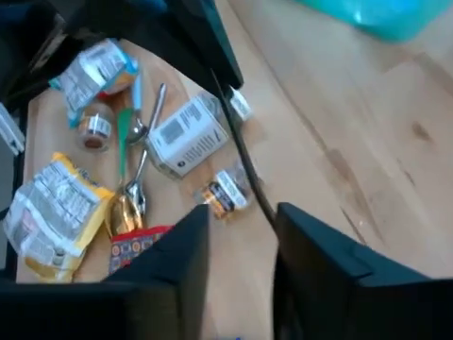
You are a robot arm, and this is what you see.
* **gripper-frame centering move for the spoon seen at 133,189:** 0.102 m to the left, 0.080 m down
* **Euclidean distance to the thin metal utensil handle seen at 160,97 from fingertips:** 0.308 m
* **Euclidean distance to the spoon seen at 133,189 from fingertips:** 0.241 m
